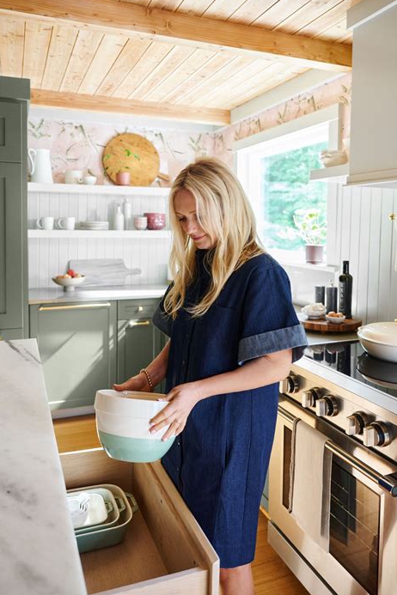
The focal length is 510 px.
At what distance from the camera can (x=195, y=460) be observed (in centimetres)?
144

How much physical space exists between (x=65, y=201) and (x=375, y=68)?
9.25 ft

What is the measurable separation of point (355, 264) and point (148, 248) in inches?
86.9

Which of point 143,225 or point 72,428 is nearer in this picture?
point 72,428

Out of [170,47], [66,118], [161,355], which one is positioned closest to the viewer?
[161,355]

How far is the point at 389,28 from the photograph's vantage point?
1963 millimetres

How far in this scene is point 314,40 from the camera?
2597 millimetres

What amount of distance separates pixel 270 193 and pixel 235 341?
9.09ft

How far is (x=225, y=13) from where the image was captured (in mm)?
2306

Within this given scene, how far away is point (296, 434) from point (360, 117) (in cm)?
131

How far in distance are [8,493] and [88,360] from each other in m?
3.14

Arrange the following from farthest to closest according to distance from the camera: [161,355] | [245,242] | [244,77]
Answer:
[244,77] → [161,355] → [245,242]

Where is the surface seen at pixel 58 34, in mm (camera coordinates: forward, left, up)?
(2529, 695, 1302)

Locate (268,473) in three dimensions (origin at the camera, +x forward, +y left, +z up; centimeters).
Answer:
(222, -30, -76)

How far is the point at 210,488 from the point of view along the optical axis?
4.65 feet

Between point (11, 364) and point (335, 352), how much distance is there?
1.36 m

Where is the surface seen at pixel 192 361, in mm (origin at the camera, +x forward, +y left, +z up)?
(1455, 18, -181)

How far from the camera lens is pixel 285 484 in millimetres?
2061

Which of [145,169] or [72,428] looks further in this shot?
[145,169]

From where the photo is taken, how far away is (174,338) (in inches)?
61.8

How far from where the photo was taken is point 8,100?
3.08 m

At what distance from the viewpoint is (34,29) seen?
2465mm
